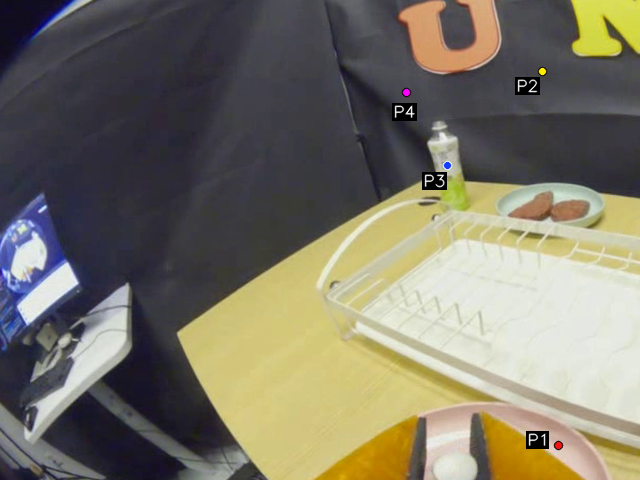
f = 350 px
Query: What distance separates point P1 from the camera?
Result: 0.157 metres.
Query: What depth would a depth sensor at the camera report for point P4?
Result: 0.874 metres.
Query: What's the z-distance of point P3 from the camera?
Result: 0.597 metres.
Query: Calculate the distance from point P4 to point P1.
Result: 0.969 metres.
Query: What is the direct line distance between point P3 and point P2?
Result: 0.357 metres.
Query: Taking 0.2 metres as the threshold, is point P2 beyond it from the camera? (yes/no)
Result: Yes.
